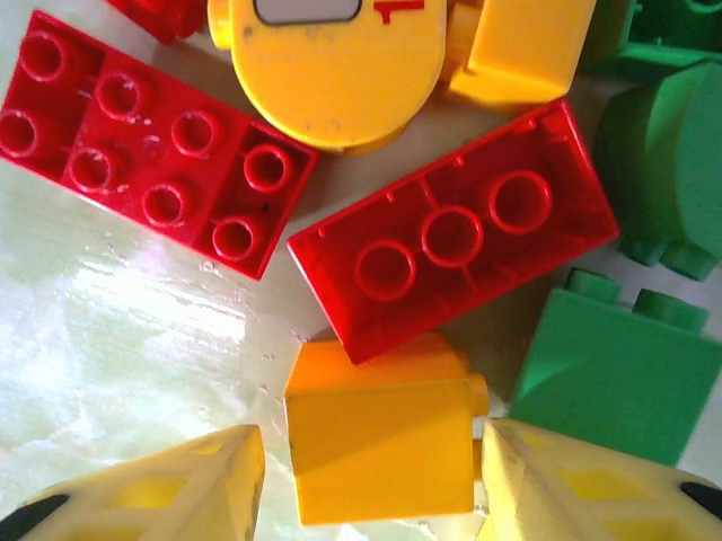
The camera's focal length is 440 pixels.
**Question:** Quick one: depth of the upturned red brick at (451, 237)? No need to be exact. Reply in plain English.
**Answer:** The distance between the lens and the upturned red brick at (451, 237) is 97 mm.

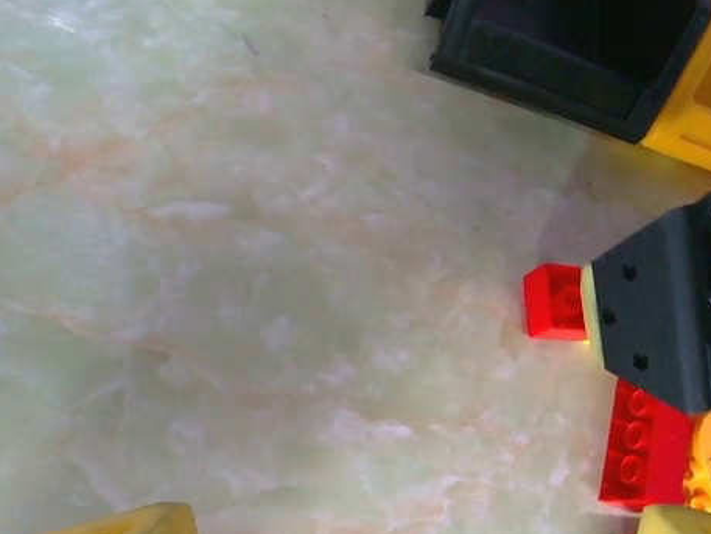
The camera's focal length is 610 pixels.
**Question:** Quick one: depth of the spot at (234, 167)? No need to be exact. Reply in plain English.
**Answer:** The distance between the lens and the spot at (234, 167) is 274 mm.

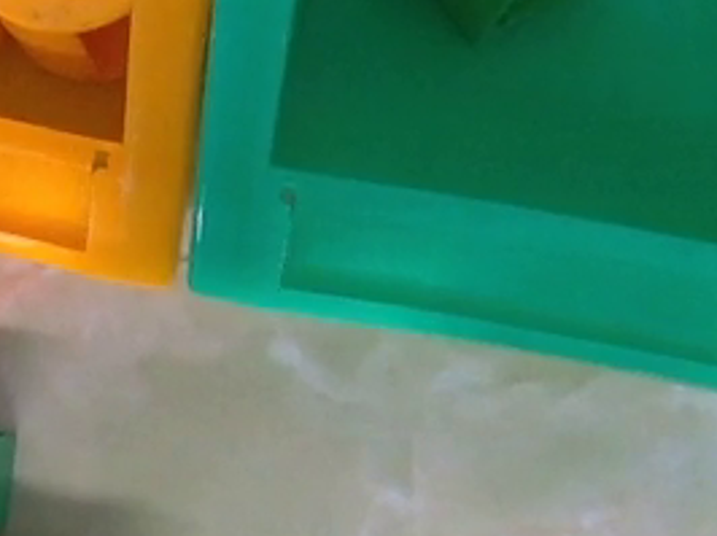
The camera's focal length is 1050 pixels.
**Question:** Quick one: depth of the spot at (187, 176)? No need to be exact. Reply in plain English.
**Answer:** The distance between the lens and the spot at (187, 176) is 162 mm.

